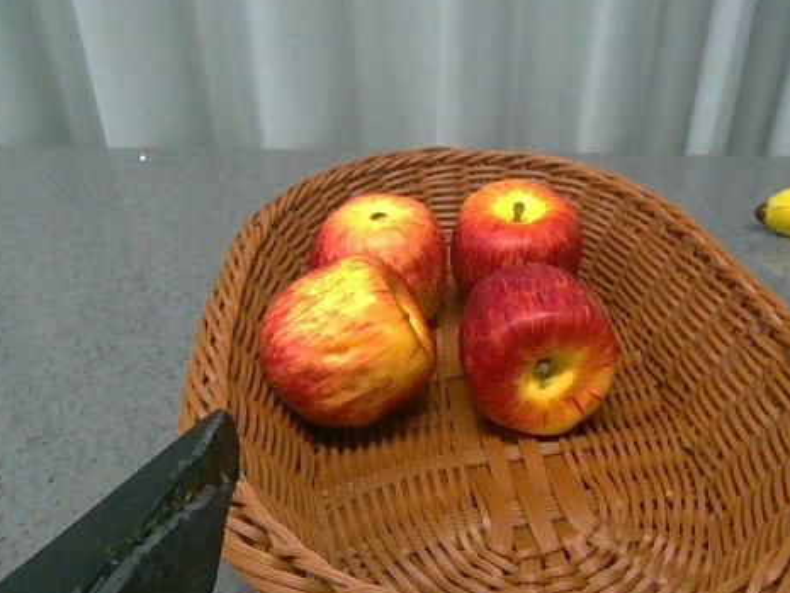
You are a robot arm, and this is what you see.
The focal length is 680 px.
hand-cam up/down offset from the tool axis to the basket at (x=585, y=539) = down by 138 millimeters
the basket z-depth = 247 millimeters
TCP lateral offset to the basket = right by 41 millimeters
